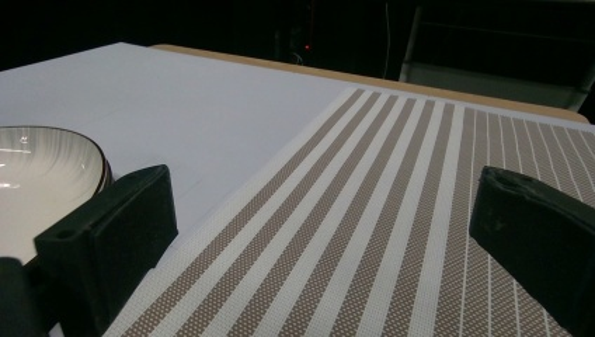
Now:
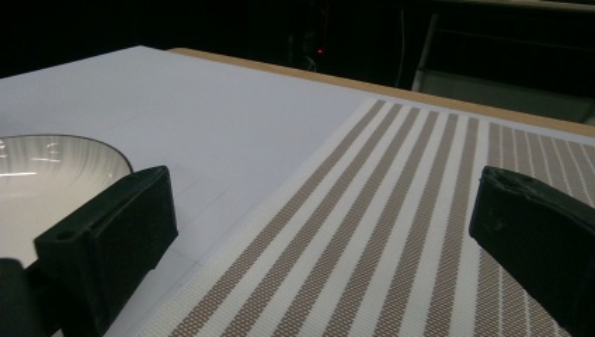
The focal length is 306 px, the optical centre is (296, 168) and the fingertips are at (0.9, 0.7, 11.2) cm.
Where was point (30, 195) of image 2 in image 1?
[2, 188]
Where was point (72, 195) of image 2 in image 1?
[45, 186]
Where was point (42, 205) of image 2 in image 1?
[15, 197]
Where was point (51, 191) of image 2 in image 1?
[24, 183]
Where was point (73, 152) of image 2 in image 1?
[46, 143]
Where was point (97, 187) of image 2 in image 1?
[69, 177]
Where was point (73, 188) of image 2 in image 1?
[46, 179]
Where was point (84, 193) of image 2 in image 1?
[57, 183]
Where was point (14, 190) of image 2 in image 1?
out of view
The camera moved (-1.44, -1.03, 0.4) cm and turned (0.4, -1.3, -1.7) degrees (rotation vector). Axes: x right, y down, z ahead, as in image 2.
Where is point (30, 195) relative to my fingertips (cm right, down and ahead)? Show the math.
Same point in image 1: (2, 188)
Lens distortion: small, but there's too little parallax to triangulate reliably
Depth ≈ 23.0 cm
Right of the camera ≈ -20.3 cm
Down from the camera ≈ 2.1 cm
Offset = (right, down, depth) - fingertips = (-20.3, 2.1, 23.0) - (0.9, 0.7, 11.2) = (-21.2, 1.4, 11.8) cm
Between the fingers? no
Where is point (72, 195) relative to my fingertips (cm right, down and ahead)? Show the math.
Same point in image 1: (45, 186)
Lens distortion: small
Corrected for the turn = (45, 186) rotated by (-0.4, 1.3, 1.7) degrees = (56, 181)
Shift in x = 56 - 72 = -16 px
Pixels from centre = 56 - 296 = -240 px
Depth = (focal length · move right - pixels from centre · move ahead) / shift = (306 · (-1.44) - (-240) · 0.4) / (-16) = (-440.64 - (-96)) / (-16) = -344.64 / (-16) = 21.5 cm
Right of the camera ≈ -15.9 cm
Down from the camera ≈ 2.0 cm
Offset = (right, down, depth) - fingertips = (-15.9, 2.0, 21.5) - (0.9, 0.7, 11.2) = (-16.8, 1.3, 10.3) cm
Between the fingers? no
